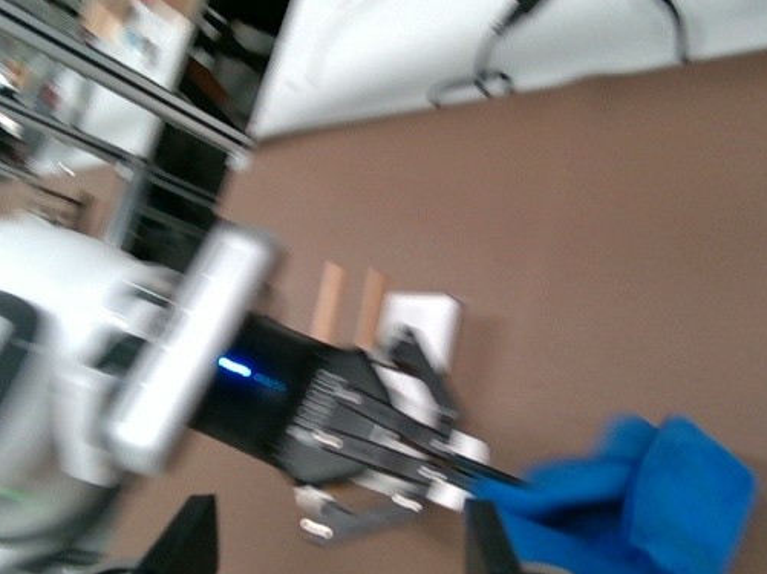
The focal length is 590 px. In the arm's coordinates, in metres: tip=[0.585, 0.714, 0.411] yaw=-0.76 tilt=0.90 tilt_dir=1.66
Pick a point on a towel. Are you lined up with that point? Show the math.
Towel: pixel (640, 530)
Spot straight below the gripper: (749, 548)
Offset right in the picture ≈ 0.044 m (measured in the arm's xy plane; from this camera angle, the point appears left of the landing spot)
Offset up in the picture ≈ 0.000 m
Picture right, in the arm's axes = (cos(yaw), sin(yaw)) = (cos(-0.76), sin(-0.76)) = (0.725, -0.689)
Picture up, in the arm's axes = (-sin(yaw), cos(yaw)) = (0.689, 0.725)
Move = offset right · picture right + offset up · picture up = 0.044 · (0.725, -0.689) + 0.000 · (0.689, 0.725) = (0.032, -0.030) m
Goal = tip + move = (0.585, 0.714) + (0.032, -0.030) = (0.617, 0.684) m
Distance to move = √(0.032² + (-0.030)²) = 0.044 m
Lined up (within 0.02 m)? 0.044 ≥ 0.02, so no
